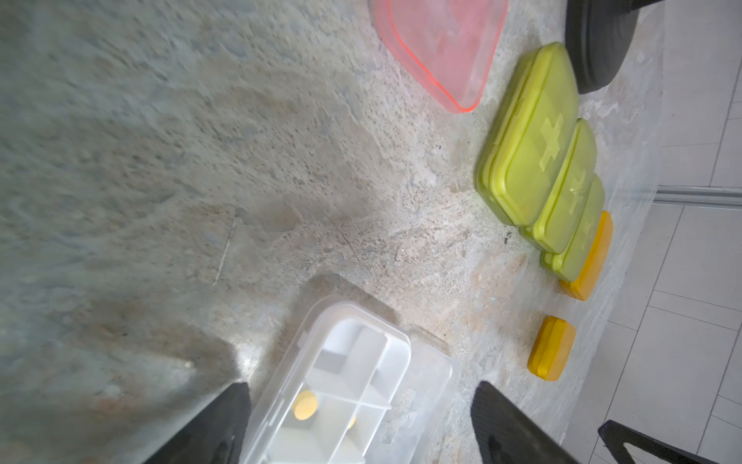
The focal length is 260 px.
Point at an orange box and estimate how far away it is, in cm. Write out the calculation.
Location: (578, 289)
Edges: (570, 296), (613, 225)
Size in pixels = √((613 - 570)² + (296 - 225)²) = 83 px
Real size ≈ 9.9 cm
Depth = focal length · real size / size in pixels = 260 · 9.9 / 83 = 31.0 cm
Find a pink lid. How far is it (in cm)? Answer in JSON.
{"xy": [441, 36], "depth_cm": 12.3}
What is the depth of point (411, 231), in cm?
13.9
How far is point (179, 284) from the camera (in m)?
0.081
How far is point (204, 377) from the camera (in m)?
0.092
